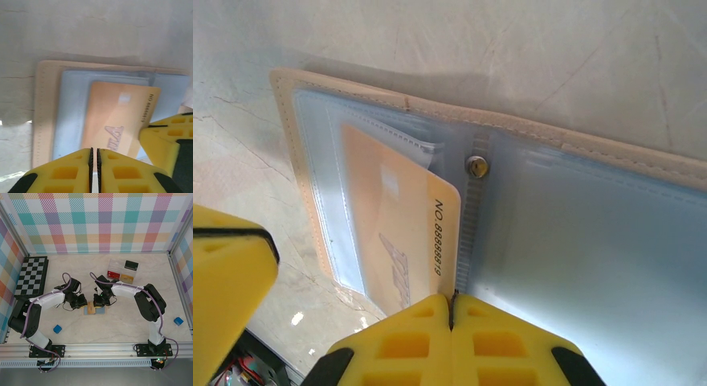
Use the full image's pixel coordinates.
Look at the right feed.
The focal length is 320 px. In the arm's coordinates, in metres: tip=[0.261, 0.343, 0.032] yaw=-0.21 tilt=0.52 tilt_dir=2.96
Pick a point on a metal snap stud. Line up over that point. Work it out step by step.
Metal snap stud: at (475, 166)
Spot straight below the gripper: (480, 272)
Error right in the picture ≈ -0.002 m
Error up in the picture ≈ 0.039 m
Picture right, in the arm's axes = (cos(yaw), sin(yaw)) = (cos(-0.21), sin(-0.21)) = (0.978, -0.208)
Picture up, in the arm's axes = (-sin(yaw), cos(yaw)) = (0.208, 0.978)
Move = error right × picture right + error up × picture up = -0.002 × (0.978, -0.208) + 0.039 × (0.208, 0.978) = (0.006, 0.039) m
New position = tip + move = (0.261, 0.343) + (0.006, 0.039) = (0.267, 0.382) m
Distance to move = √(0.006² + 0.039²) = 0.039 m
Lined up to begin with (within 0.02 m)? 0.039 ≥ 0.02, so no
